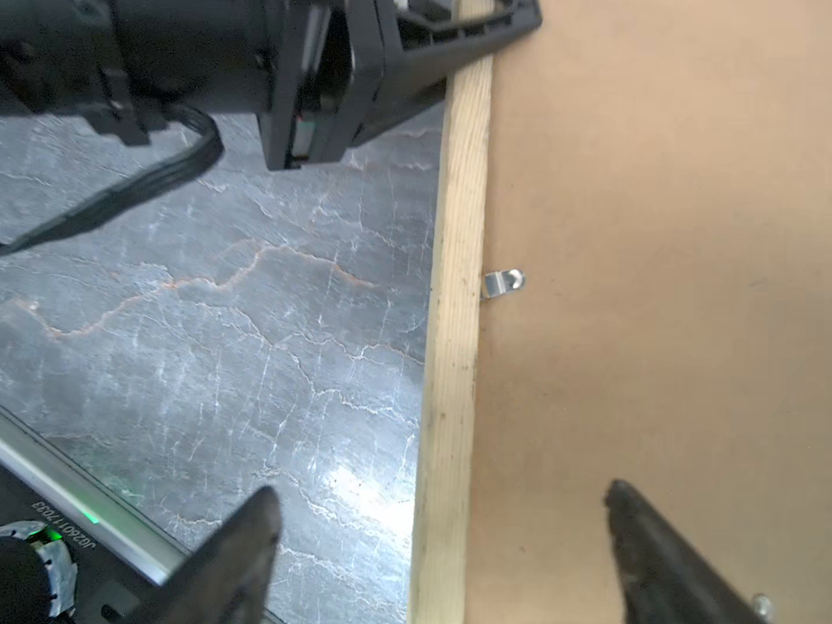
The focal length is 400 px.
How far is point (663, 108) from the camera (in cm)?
17.9
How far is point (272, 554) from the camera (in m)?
0.091
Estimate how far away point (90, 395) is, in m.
0.252
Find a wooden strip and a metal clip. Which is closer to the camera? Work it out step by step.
Wooden strip: pixel (435, 606), depth ≈ 11.6 cm
Metal clip: pixel (506, 280), depth ≈ 15.1 cm
Depths: 11.6 < 15.1
Closer to the camera: wooden strip
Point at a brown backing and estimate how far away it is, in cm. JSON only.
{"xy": [737, 349], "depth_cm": 16.8}
